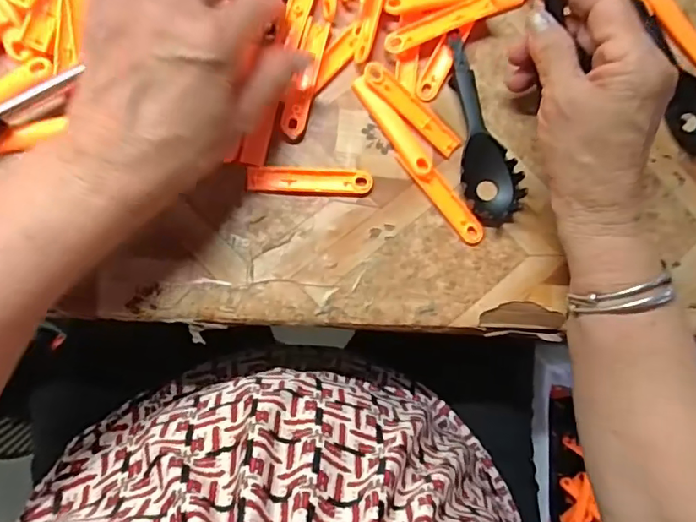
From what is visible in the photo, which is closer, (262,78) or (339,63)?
(262,78)

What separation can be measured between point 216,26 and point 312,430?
0.215m

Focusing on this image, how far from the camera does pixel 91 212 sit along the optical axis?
9.71 inches

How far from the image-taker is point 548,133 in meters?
0.282

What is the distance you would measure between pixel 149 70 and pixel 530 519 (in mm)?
497

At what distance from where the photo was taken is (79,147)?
253 mm

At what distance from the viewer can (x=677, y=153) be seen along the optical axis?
35.9 cm

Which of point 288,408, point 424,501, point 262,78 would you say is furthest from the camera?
point 288,408

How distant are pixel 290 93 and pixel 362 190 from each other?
0.241 feet

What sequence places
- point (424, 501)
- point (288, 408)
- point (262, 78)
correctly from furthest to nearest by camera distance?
point (288, 408)
point (262, 78)
point (424, 501)

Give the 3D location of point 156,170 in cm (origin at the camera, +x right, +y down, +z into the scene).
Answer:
(-8.9, -4.3, 25.6)

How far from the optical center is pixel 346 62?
344 millimetres

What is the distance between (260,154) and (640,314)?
0.782ft

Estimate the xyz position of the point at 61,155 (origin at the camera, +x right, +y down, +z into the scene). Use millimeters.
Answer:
(-131, -48, 253)

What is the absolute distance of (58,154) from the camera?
25.4cm

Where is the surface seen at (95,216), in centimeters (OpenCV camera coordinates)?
(-11.3, -2.0, 24.8)

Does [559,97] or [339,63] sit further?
[339,63]

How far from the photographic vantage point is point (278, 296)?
0.327m

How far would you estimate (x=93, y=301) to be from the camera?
0.317m

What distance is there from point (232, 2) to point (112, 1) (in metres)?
0.056

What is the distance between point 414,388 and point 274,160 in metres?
0.223

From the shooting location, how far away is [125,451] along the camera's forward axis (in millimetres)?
313

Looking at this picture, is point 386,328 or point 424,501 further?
point 386,328
